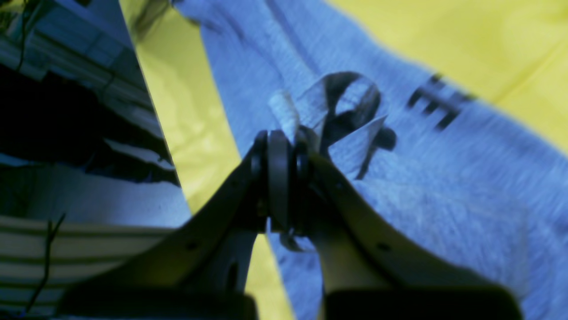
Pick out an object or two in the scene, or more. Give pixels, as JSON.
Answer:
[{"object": "t-shirt", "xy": [444, 200]}]

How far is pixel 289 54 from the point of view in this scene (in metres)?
0.260

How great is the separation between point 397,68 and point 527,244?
6.10 inches

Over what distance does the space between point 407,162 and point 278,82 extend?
0.504 ft

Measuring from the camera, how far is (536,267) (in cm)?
14.4

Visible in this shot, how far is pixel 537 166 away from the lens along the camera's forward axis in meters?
0.154

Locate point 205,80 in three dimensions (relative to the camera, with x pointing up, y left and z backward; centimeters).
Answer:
(10.3, 10.2, -31.3)

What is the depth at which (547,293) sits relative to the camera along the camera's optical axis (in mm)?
139

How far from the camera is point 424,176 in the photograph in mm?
183

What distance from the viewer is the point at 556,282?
0.454 ft

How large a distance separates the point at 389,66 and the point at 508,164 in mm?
116

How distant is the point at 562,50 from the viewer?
16.2cm

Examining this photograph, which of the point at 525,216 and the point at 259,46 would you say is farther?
the point at 259,46

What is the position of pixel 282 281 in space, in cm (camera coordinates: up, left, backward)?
(-10.5, 0.2, -21.1)

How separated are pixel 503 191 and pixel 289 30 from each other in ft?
0.809

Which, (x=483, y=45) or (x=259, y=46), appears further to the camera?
(x=259, y=46)

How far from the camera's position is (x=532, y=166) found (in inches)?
6.13
